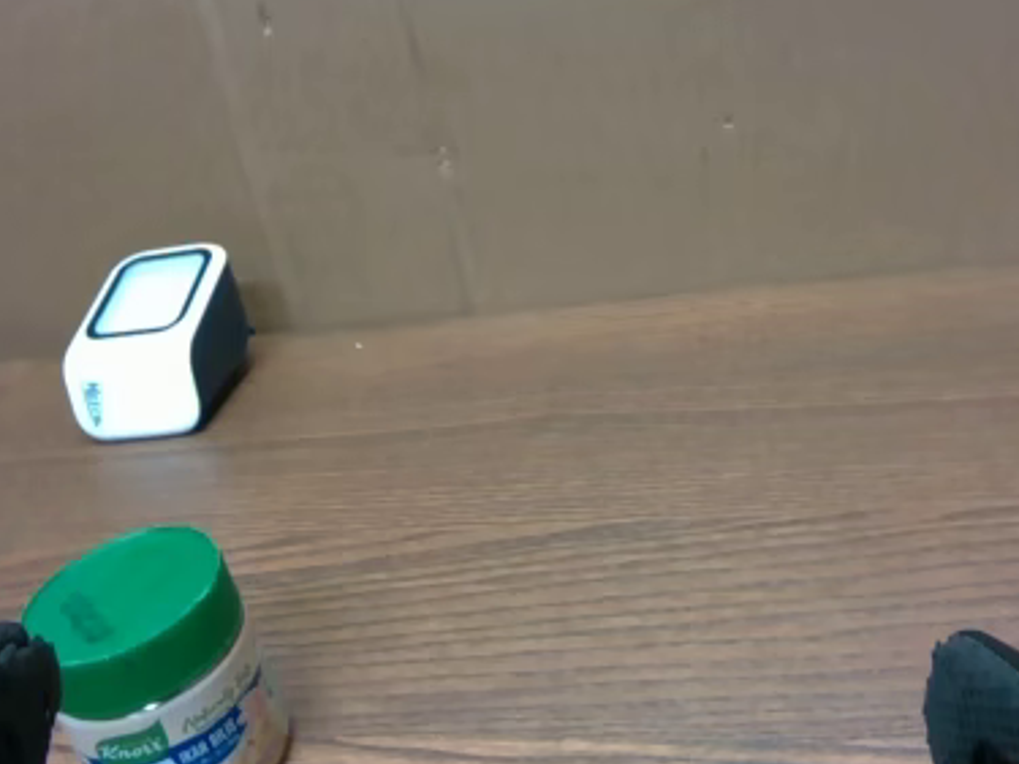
Against the jar, in depth from the camera, the scanner is farther.
Looking at the image, the scanner is positioned relative to the jar in this vertical direction: up.
